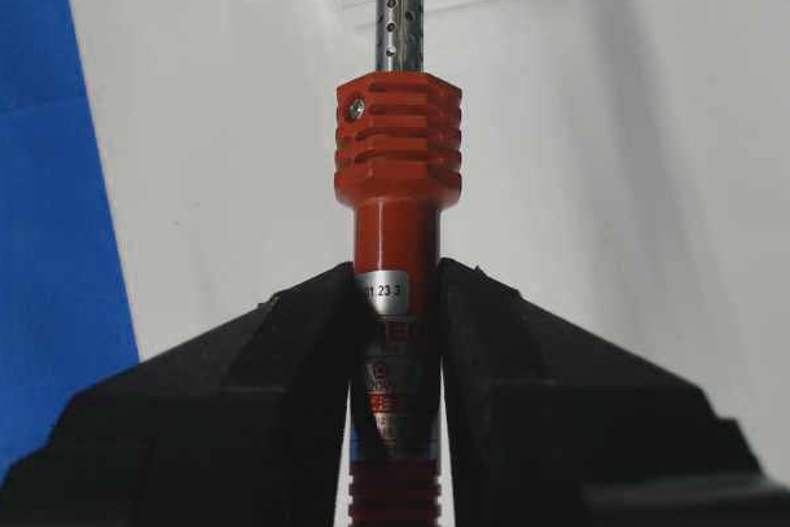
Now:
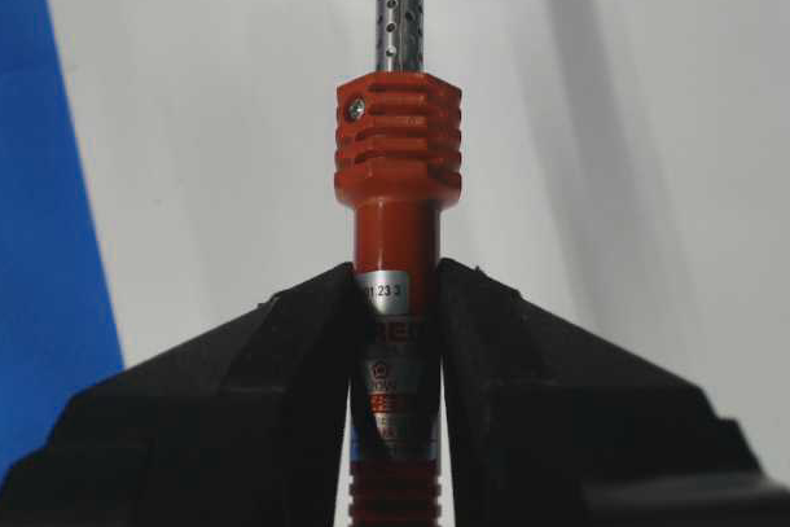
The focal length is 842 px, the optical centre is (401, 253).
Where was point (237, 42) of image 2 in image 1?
[251, 74]
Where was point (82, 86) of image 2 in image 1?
[108, 113]
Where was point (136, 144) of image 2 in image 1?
[156, 166]
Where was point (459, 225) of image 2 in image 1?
[452, 243]
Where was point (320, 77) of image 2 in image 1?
[327, 106]
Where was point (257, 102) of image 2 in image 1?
[268, 129]
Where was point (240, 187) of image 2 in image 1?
[251, 206]
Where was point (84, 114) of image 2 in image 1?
[109, 139]
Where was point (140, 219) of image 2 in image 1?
[158, 235]
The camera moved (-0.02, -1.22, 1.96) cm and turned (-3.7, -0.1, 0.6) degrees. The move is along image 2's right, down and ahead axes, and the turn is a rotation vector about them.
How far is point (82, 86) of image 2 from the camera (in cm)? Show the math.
Match in image 1: (108, 113)
Lens distortion: small
Without the rotation = (108, 113) rotated by (3.7, 0.1, -0.6) degrees = (104, 60)
Disparity in y = 60 − 86 = -26 px
Pixels from centre = 60 − 253 = -193 px
Depth = (focal length × move down − pixels from centre × move ahead) / disparity = (842 × (-1.22) − (-193) × 1.96) / (-26) = (-1027.24 − (-378.28)) / (-26) = -648.96 / (-26) = 25.0 cm
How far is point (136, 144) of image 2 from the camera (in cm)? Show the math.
Match in image 1: (156, 166)
Lens distortion: small
Without the rotation = (156, 166) rotated by (3.7, 0.1, -0.6) degrees = (154, 113)
Disparity in y = 113 − 144 = -31 px
Pixels from centre = 113 − 253 = -140 px
Depth = (focal length × move down − pixels from centre × move ahead) / disparity = (842 × (-1.22) − (-140) × 1.96) / (-31) = (-1027.24 − (-274.4)) / (-31) = -752.84 / (-31) = 24.3 cm
